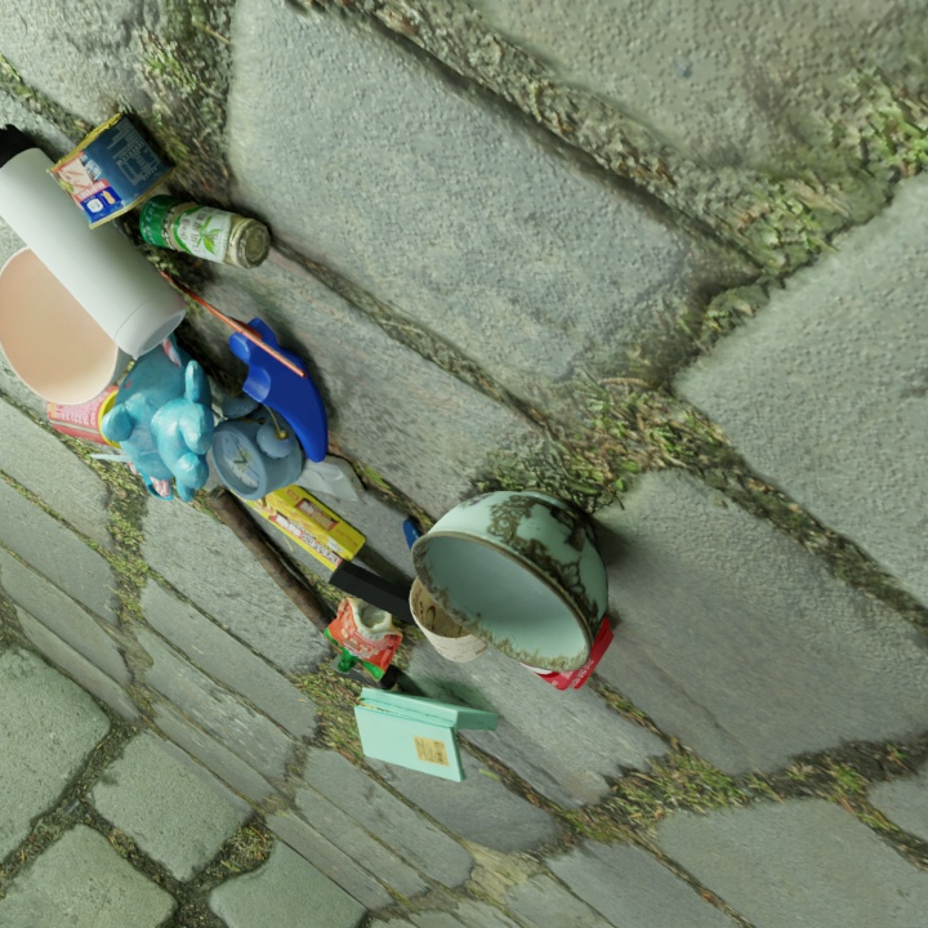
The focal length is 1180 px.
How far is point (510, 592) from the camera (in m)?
0.882
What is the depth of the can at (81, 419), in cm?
132.5
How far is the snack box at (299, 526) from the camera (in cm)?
124.3
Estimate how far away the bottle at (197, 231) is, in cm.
91.4
